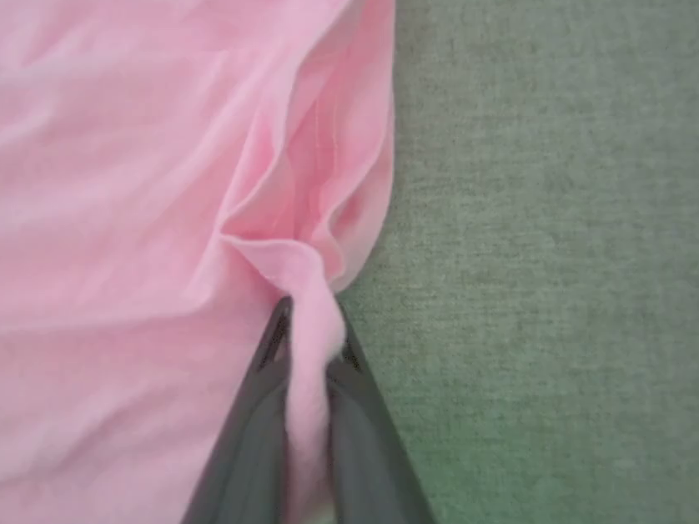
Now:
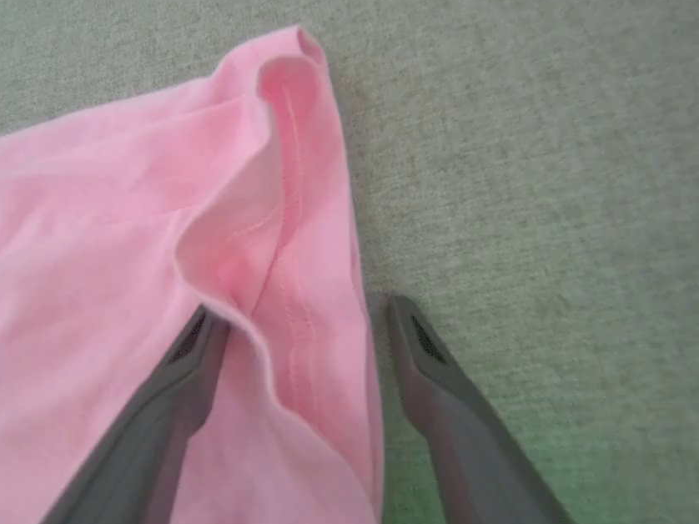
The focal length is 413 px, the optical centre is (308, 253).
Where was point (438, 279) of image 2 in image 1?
[462, 149]
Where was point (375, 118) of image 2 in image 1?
[421, 0]
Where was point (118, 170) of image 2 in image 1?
[161, 0]
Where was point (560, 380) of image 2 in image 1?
[556, 245]
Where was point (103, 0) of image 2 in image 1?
out of view
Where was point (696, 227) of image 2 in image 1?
[683, 136]
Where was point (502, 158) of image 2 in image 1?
[531, 54]
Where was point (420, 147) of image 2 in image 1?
[460, 32]
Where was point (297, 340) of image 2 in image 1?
[327, 182]
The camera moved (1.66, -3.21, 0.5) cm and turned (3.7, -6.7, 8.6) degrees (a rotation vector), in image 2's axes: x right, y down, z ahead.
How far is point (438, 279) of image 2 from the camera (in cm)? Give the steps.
Same point in image 1: (462, 149)
Lens distortion: small
Corrected for the turn = (462, 149) rotated by (-3.7, 6.7, -8.6) degrees = (500, 146)
Shift in y = 146 - 279 = -133 px
Pixels from centre = 146 - 253 = -107 px
Depth = (focal length · move down - pixels from centre · move ahead) / shift = (413 · (-3.21) - (-107) · 0.5) / (-133) = (-1325.73 - (-53.5)) / (-133) = -1272.23 / (-133) = 9.6 cm
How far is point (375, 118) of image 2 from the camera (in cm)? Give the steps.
Same point in image 1: (421, 0)
Lens distortion: small
Corrected for the turn = (421, 0) rotated by (-3.7, 6.7, -8.6) degrees = (432, 10)
Shift in y = 10 - 118 = -108 px
Pixels from centre = 10 - 253 = -243 px
Depth = (focal length · move down - pixels from centre · move ahead) / shift = (413 · (-3.21) - (-243) · 0.5) / (-108) = (-1325.73 - (-121.5)) / (-108) = -1204.23 / (-108) = 11.2 cm
